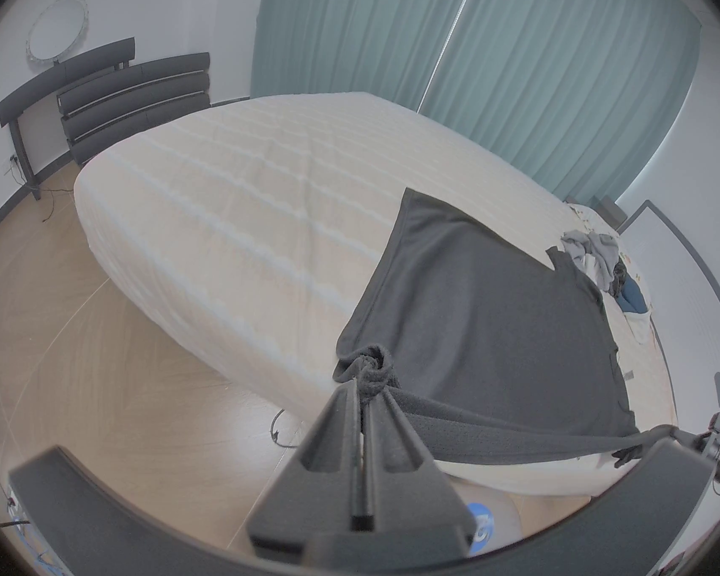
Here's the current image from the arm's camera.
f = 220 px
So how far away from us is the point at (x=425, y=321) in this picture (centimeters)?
22.6
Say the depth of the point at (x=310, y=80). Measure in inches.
52.6
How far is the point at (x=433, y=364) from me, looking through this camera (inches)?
8.0
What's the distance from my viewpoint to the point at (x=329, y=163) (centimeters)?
36.5
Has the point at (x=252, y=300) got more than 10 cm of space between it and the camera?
Yep.
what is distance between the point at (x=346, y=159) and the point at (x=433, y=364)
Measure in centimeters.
39.2
